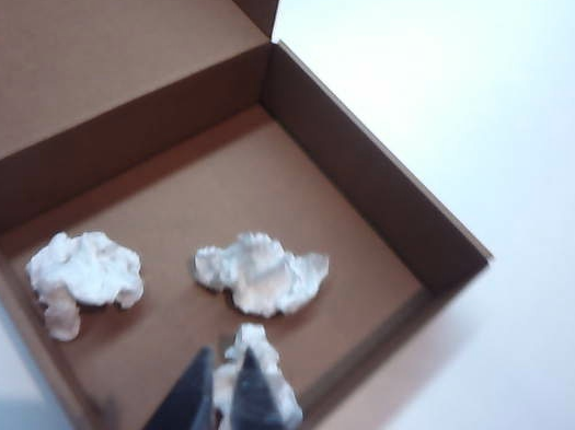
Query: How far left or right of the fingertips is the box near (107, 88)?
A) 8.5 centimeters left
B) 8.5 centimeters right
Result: A
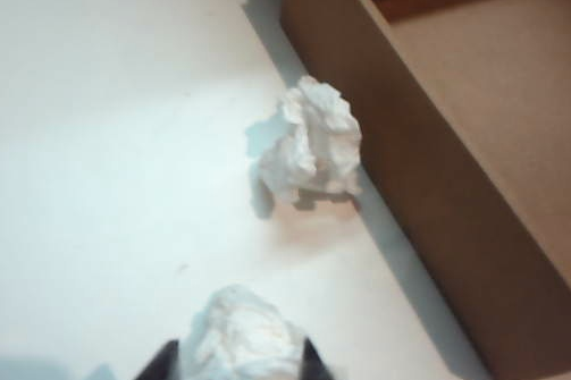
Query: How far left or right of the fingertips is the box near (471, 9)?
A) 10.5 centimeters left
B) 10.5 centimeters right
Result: B
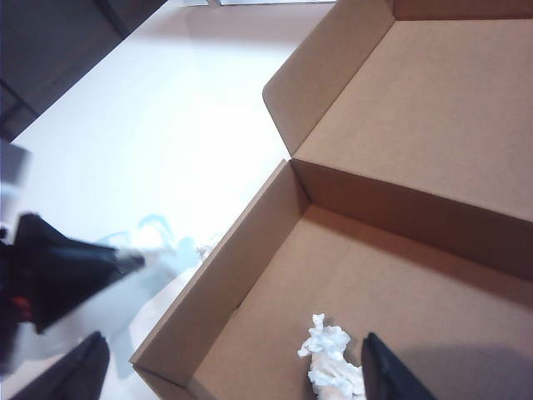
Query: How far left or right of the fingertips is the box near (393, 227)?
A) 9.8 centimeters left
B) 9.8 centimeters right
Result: B
